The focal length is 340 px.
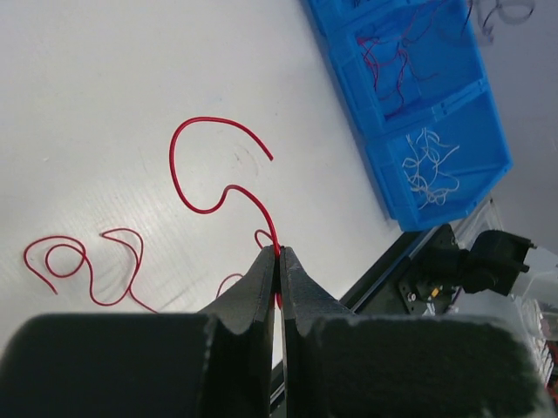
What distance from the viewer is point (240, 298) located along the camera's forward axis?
0.290 ft

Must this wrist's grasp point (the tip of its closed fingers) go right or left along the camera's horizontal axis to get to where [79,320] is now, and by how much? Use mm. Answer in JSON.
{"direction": "left", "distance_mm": 18}

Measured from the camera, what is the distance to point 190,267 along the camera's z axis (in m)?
0.35

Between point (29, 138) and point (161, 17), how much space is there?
0.18 metres

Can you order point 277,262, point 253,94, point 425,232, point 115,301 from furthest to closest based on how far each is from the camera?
point 425,232, point 253,94, point 115,301, point 277,262

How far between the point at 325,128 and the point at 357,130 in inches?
2.61

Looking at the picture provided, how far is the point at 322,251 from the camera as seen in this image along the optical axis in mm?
458

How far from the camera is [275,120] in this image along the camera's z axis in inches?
16.92

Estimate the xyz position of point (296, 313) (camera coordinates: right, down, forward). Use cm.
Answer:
(0.3, 2.2, 7.5)

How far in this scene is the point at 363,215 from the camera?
512mm

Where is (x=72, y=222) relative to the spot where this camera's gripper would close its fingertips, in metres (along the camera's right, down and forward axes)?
(-0.177, -0.010, 0.142)

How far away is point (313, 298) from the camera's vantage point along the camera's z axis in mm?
88

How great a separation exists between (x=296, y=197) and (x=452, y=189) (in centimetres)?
28.5

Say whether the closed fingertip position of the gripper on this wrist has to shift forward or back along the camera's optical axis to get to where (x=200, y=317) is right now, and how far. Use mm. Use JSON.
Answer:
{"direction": "back", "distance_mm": 116}

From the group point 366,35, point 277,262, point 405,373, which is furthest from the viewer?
point 366,35

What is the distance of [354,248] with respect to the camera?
495mm

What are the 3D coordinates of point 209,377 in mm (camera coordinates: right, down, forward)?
(-7, 15, 32)

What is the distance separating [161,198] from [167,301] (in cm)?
10.1

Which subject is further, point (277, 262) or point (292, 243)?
point (292, 243)

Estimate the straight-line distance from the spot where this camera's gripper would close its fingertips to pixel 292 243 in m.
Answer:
0.28

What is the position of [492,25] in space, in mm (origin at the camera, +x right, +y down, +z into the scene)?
(386, -346, 619)

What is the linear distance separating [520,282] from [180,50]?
20.44 inches

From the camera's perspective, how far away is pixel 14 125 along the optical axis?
27.3cm

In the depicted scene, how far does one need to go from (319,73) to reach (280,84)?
0.08m

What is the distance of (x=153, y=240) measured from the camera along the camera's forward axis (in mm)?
330

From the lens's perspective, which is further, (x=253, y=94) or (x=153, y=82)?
(x=253, y=94)
